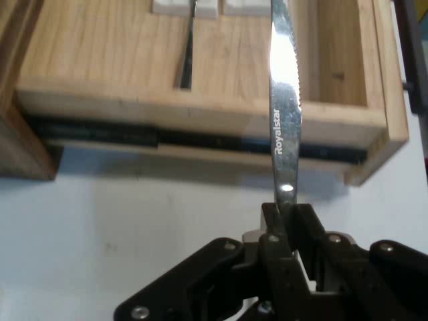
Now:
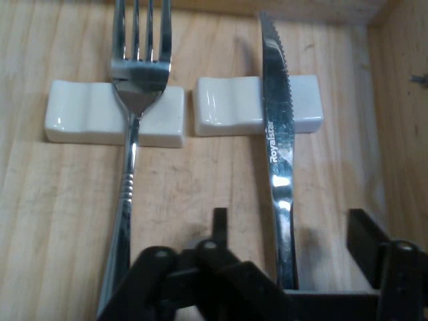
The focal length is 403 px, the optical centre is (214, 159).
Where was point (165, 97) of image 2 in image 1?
out of view
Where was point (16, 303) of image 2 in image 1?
[139, 73]
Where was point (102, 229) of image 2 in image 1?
[177, 49]
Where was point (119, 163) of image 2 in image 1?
[185, 24]
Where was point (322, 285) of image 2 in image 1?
hidden
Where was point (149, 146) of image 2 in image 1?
[200, 17]
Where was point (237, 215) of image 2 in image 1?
[242, 48]
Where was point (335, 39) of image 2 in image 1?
out of view
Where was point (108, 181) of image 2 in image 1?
[180, 30]
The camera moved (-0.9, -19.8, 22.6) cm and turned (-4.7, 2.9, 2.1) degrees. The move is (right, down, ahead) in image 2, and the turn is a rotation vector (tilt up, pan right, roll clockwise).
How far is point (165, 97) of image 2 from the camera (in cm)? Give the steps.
In image 1: out of view, so can't triangulate
Estimated depth ≈ 23.1 cm
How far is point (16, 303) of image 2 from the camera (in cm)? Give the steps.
In image 1: (139, 73)
Lens distortion: small
Without the rotation = (139, 73) rotated by (4.7, -2.9, -2.1) degrees = (112, 40)
Shift in y = 40 − 303 = -263 px
Pixels from centre = 40 − 159 = -119 px
Depth = (focal length × move down − pixels from centre × move ahead) ÷ shift = (403 × (-19.8) − (-119) × 22.6) ÷ (-263) = (-7979.4 − (-2689.4)) ÷ (-263) = -5290 ÷ (-263) = 20.1 cm
